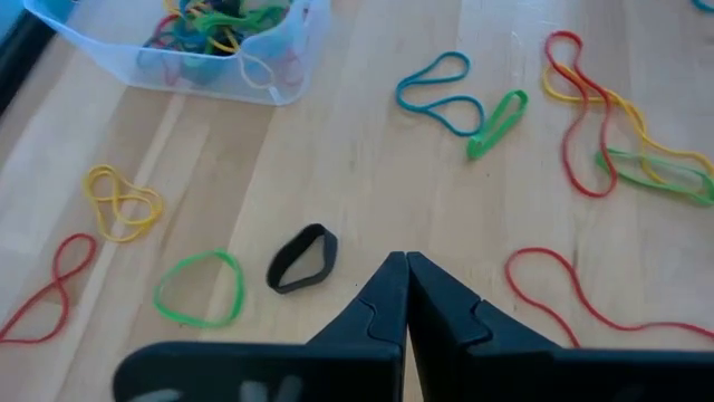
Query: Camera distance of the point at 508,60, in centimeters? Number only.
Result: 30.4
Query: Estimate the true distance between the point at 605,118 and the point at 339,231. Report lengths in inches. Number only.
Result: 8.8
